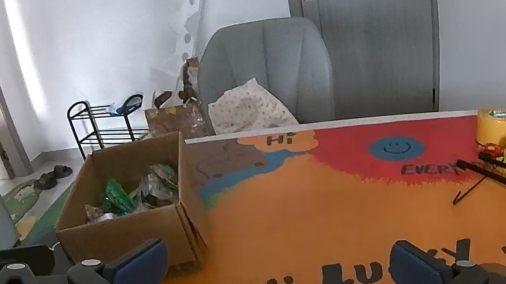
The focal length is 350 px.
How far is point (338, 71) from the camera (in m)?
2.072
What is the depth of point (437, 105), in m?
2.069
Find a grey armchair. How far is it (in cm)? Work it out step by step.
Pixel: (285, 53)
Opposite edges: (197, 76), (331, 68)
Apparent size = sqrt((331 - 197)^2 + (76 - 68)^2) = 134 px
Actual size: about 46.0 cm
Distance from the camera = focal length * actual size / apparent size = 350 * 46.0 / 134 = 120.1 cm
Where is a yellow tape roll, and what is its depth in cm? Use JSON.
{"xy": [496, 125], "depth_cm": 49.5}
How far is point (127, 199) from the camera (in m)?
0.437
